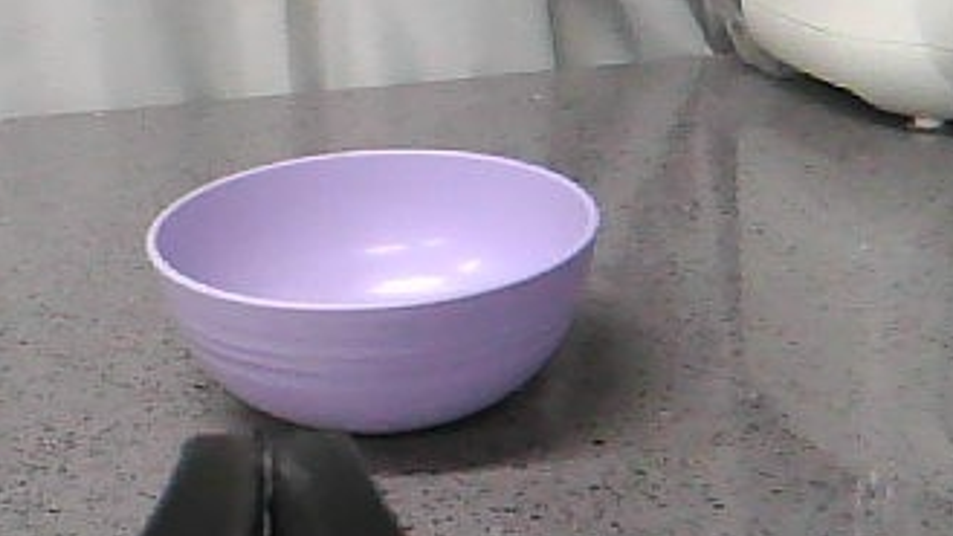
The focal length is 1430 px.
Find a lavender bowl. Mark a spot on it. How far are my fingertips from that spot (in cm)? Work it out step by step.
Where the fingertips would meet: pixel (275, 535), depth ≈ 12.0 cm
Lavender bowl: pixel (392, 233), depth ≈ 49.0 cm
Ahead = object depth − fingertip depth = 49.0 − 12.0 = 37.0 cm
Right of the fingertips ≈ 4.1 cm
Down from the fingertips ≈ -1.1 cm
Distance = √(ahead² + right² + down²) = √(37.0² + 4.1² + (-1.1)²) = 37.2 cm
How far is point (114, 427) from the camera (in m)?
0.434
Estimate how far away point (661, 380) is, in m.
0.433
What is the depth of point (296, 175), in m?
0.488
